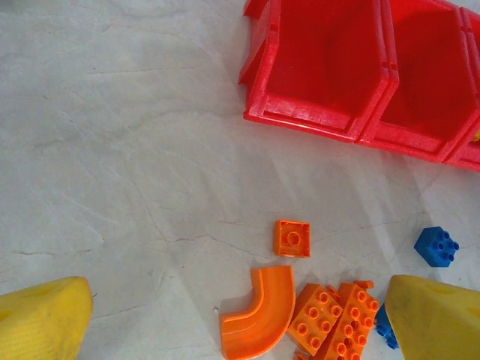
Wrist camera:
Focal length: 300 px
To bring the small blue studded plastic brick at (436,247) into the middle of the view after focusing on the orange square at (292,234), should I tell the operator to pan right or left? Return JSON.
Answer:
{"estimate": "right"}
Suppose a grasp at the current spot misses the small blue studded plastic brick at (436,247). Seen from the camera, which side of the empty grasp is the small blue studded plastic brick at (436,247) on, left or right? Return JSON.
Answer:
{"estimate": "right"}
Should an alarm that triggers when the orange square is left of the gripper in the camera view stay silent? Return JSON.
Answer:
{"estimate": "yes"}
